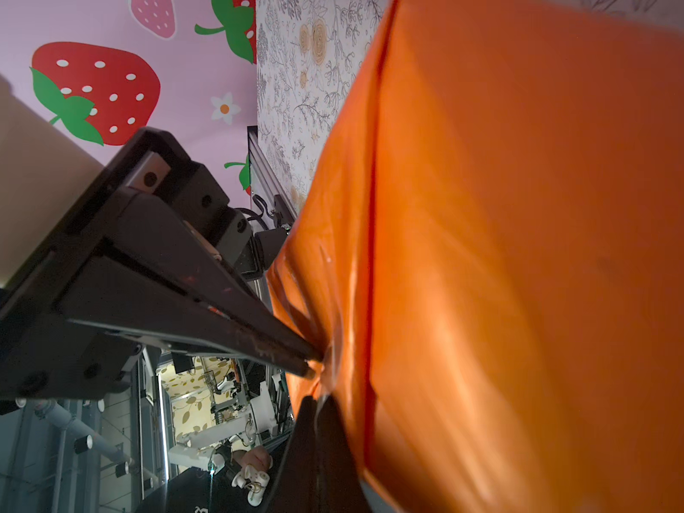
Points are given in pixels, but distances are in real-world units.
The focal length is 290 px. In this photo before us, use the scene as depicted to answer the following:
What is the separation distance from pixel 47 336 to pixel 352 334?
0.10 m

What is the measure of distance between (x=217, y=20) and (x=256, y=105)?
0.15m

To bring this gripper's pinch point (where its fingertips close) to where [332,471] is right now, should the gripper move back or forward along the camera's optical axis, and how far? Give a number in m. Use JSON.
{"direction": "back", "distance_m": 0.030}

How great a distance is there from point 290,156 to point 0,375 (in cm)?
41.4

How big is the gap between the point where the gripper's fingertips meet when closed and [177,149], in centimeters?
11.4

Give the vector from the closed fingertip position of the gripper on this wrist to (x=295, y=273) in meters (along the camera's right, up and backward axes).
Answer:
(-0.007, 0.043, -0.005)

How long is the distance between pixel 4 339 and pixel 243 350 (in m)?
0.07

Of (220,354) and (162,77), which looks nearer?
(220,354)

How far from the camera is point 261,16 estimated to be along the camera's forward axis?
43.0cm

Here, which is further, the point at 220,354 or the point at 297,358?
the point at 220,354

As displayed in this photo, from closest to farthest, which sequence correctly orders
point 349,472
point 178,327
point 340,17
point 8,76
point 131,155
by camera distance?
point 349,472 → point 178,327 → point 131,155 → point 340,17 → point 8,76

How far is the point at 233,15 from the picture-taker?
19.41 inches

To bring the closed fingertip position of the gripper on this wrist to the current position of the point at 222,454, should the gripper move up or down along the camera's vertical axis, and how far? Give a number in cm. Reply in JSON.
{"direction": "down", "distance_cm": 46.8}

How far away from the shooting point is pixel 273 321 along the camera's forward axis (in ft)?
0.30

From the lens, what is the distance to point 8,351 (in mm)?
77

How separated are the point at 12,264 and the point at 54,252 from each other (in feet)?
0.04

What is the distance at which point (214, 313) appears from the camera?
0.09 metres

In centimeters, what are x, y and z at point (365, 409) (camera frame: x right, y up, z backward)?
(0.6, -3.8, -7.8)

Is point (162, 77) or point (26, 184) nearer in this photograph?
point (26, 184)

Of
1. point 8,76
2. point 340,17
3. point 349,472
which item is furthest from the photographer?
point 8,76

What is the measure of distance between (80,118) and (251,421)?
3.091 feet

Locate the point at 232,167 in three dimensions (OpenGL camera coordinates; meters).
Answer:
(-0.273, 0.206, -0.687)

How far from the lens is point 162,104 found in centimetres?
52.7

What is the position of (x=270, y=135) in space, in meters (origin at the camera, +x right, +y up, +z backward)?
(-0.133, 0.207, -0.511)

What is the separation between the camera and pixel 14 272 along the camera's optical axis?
8.7 cm

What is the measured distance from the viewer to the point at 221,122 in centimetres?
60.5

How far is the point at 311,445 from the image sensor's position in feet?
0.24
